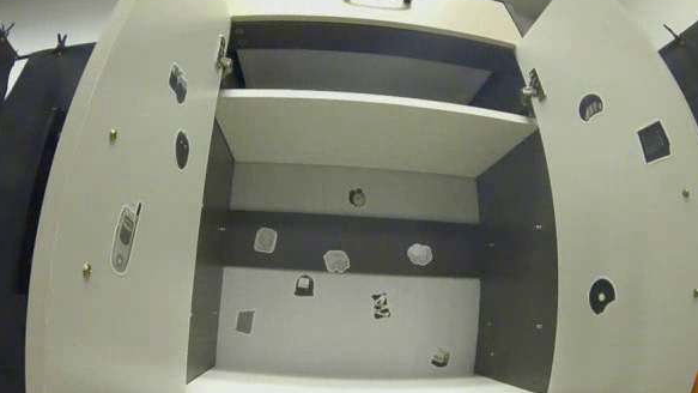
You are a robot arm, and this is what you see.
Operator: Checking: how far is the spot at pixel (322, 38) from my camera right now (mm)? Digits only.
Robot: 634
Operator: Checking: how far is the spot at pixel (268, 322) from my camera right now (mm)? Digits only.
Robot: 664
Operator: Checking: how far is the spot at pixel (101, 272) from my camera right now (mm)? Digits only.
Robot: 199
